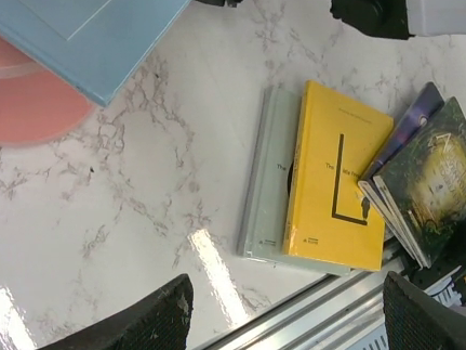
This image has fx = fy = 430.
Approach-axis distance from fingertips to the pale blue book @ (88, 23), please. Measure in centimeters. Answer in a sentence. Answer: Depth-wise, along the approach, the pale blue book @ (88, 23) lies in front of the fingers by 16.6 centimeters.
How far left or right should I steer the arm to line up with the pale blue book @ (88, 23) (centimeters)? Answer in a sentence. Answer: The lateral offset of the pale blue book @ (88, 23) from the gripper fingertips is 11.5 centimeters to the left.
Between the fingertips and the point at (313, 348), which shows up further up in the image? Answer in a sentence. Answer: The fingertips are further up in the image.
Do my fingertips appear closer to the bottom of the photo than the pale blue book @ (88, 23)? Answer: Yes.
